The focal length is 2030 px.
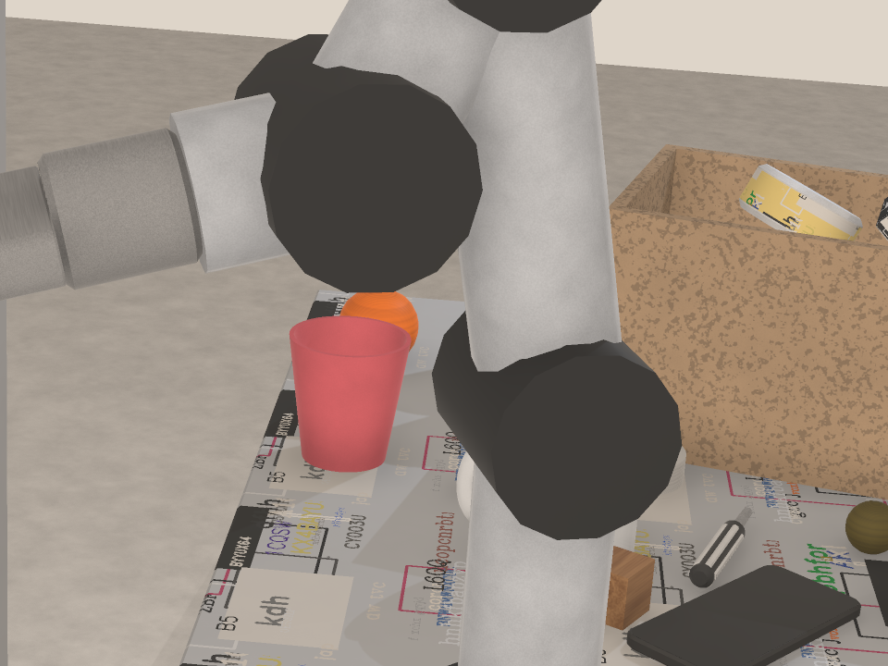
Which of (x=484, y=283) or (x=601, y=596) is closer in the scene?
(x=484, y=283)

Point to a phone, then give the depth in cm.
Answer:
(745, 622), 114.9 cm

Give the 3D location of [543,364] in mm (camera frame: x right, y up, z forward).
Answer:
(43, -14, 878)

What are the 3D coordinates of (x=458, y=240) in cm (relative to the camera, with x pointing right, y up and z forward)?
(0.6, 3.8, 83.6)

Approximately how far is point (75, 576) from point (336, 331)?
1.364 metres

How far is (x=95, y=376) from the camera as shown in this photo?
10.840 ft

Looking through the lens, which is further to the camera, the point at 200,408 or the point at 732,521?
the point at 200,408

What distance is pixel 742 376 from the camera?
1354 mm

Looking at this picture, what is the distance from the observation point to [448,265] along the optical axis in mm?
4001

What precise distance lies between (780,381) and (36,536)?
1.604 meters

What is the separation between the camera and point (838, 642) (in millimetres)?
1152

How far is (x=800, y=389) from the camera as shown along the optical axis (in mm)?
1344

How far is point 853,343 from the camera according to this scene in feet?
4.344

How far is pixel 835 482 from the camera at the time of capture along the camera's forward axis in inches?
53.40

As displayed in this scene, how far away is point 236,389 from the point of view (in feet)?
10.790

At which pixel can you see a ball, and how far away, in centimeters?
[869,527], 124.8 centimeters

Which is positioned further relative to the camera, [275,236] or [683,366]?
[683,366]

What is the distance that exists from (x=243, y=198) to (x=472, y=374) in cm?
15.2

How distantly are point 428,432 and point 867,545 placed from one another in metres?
0.318
